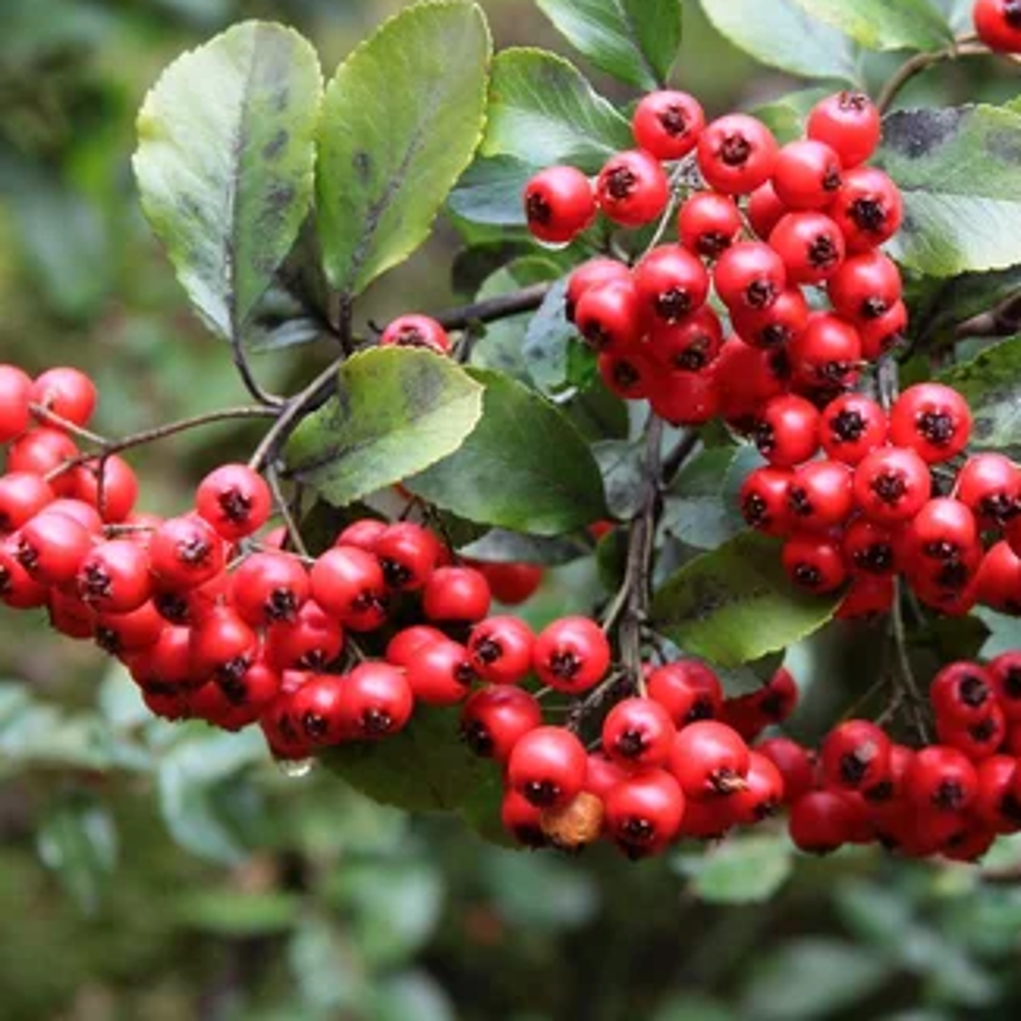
how long is the thing, the green leaf seen at (230, 164)
Use millimeters. Roughly is fine. Answer: It comes to about 35 mm.
What is the direct line distance between the green leaf seen at (230, 164) and the dense berry bunch seen at (733, 259), in millimeters? Roughly is fine. Answer: 65 mm or so.
Quick check: width of the dense berry bunch seen at (733, 259), in millimeters? Roughly is fine. Answer: Approximately 34 mm.
How wide does the hand have to open to take the green leaf seen at (230, 164), in millimeters? Roughly is fine. Answer: Somewhere near 20 mm.
